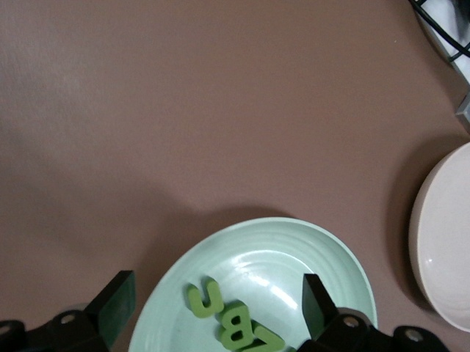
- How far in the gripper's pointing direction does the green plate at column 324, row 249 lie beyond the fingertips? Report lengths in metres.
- Looks like 0.069 metres.
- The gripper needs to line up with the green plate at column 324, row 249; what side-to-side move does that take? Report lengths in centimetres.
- 8.2 centimetres to the right or so.
